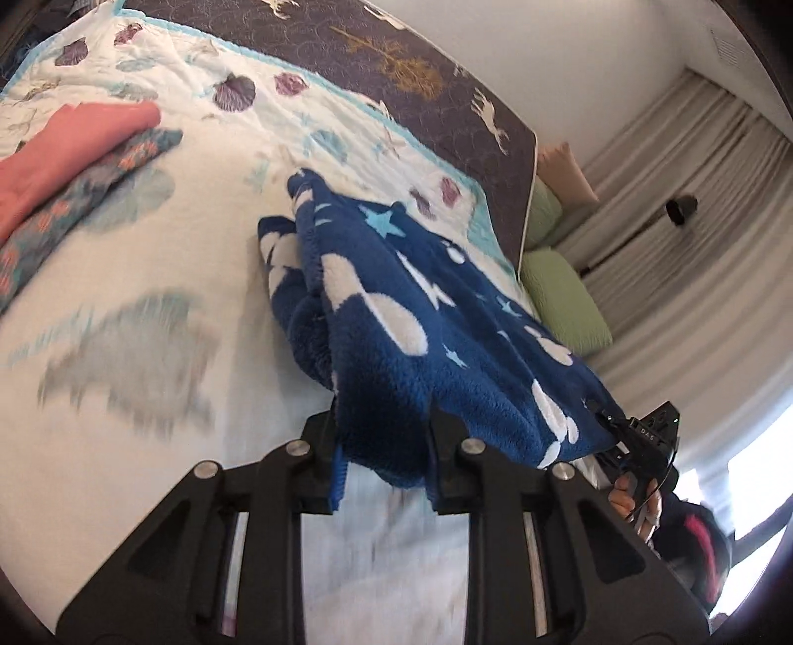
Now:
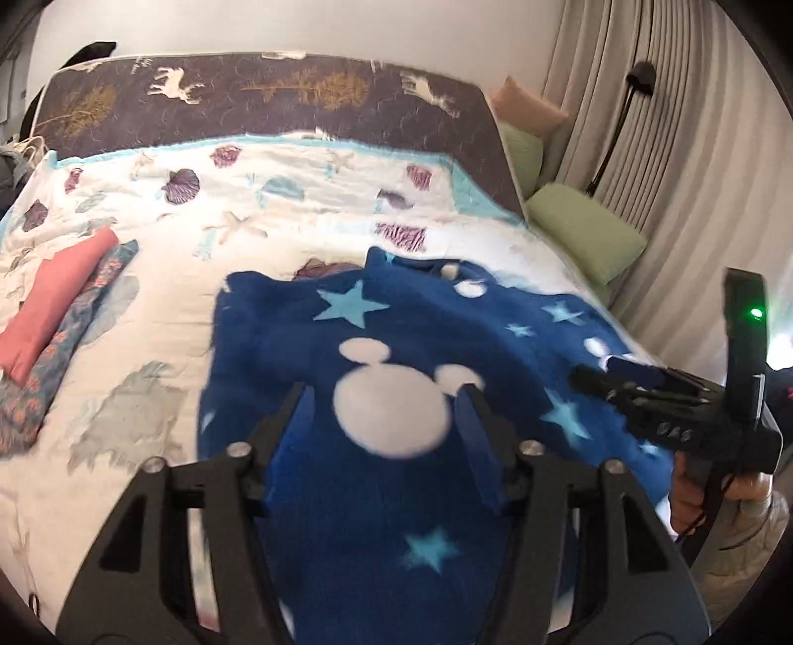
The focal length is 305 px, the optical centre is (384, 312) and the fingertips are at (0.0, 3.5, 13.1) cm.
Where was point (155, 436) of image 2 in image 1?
[176, 389]
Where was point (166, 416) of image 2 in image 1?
[192, 367]
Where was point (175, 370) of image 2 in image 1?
[207, 311]
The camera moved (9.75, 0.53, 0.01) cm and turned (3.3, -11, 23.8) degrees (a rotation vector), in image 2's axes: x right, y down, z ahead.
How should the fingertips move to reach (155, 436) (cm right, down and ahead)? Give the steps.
Match in image 1: (176, 389)
Lens distortion: too large to triangulate
Estimated depth ≈ 15.8 cm
Right of the camera ≈ -16.1 cm
Down from the camera ≈ 8.8 cm
Offset = (right, down, depth) − fingertips = (-16.1, 8.8, 15.8) − (0.0, 3.5, 13.1) = (-16.1, 5.3, 2.7) cm
Between the fingers? no
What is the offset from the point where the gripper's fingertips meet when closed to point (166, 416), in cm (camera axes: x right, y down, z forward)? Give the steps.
Match in image 1: (192, 367)
Lens distortion: too large to triangulate
Estimated depth ≈ 17.3 cm
Right of the camera ≈ -15.9 cm
Down from the camera ≈ 7.6 cm
Offset = (right, down, depth) − fingertips = (-15.9, 7.6, 17.3) − (0.0, 3.5, 13.1) = (-15.9, 4.1, 4.2) cm
Between the fingers? no
